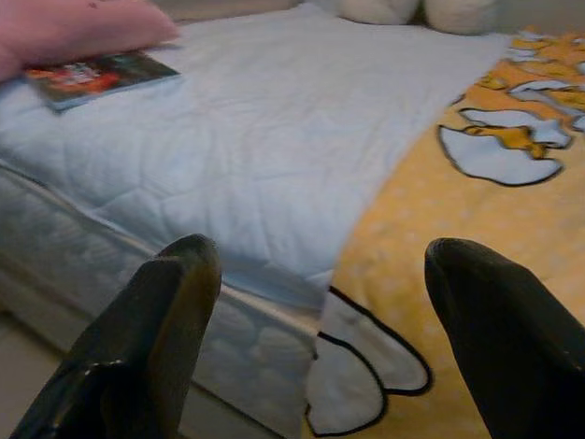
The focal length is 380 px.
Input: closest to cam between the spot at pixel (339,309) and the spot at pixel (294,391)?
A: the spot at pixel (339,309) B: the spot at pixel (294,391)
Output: A
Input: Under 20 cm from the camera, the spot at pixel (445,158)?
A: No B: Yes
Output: A
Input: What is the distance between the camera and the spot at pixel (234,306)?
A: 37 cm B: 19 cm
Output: A
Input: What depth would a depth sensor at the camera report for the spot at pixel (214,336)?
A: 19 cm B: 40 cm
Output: B
